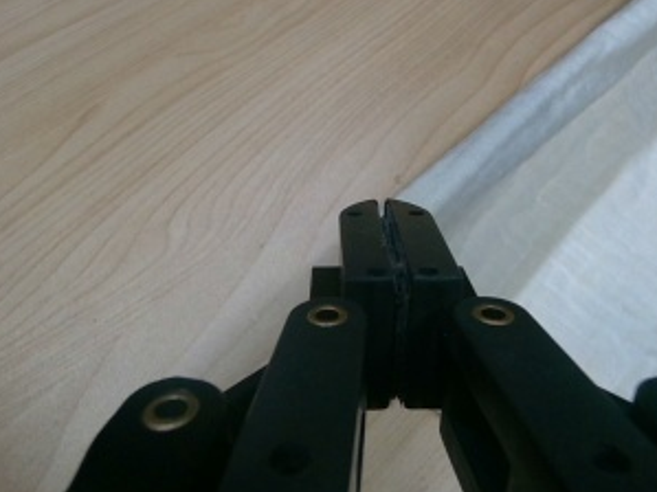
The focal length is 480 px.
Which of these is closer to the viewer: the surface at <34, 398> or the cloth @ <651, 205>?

surface at <34, 398>

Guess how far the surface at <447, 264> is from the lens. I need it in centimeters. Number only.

8.6

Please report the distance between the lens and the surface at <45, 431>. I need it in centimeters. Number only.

15.6

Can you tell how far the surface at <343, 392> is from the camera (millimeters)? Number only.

60

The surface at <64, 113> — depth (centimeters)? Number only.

21.4

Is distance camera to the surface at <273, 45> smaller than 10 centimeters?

No

